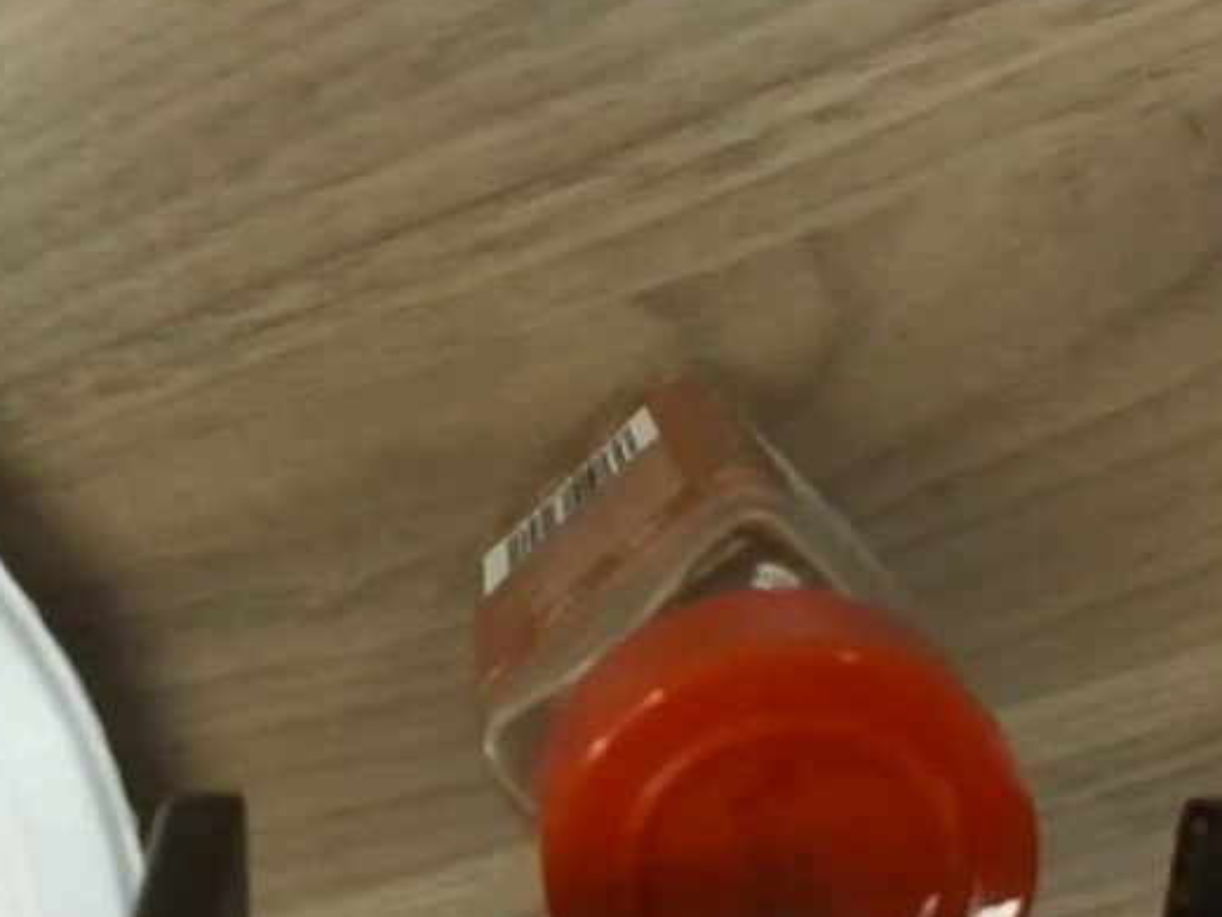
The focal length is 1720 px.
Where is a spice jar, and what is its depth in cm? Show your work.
Location: (741, 741)
Edges: (545, 889), (911, 620)
Size in the image = √((911 - 545)² + (889 - 620)²) = 454 px
Physical size ≈ 4.1 cm
Distance = focal length · physical size / size in the image = 1720 · 4.1 / 454 = 15.5 cm
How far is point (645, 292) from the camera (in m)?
0.24
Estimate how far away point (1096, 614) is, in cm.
25.6
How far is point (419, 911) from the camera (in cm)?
27.7
